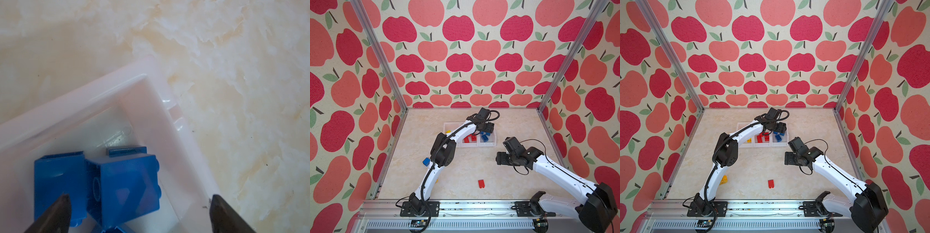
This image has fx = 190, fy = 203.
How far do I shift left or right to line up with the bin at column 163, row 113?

15 millimetres right

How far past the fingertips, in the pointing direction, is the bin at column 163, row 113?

30 millimetres

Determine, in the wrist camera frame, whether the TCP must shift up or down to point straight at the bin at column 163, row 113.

Up

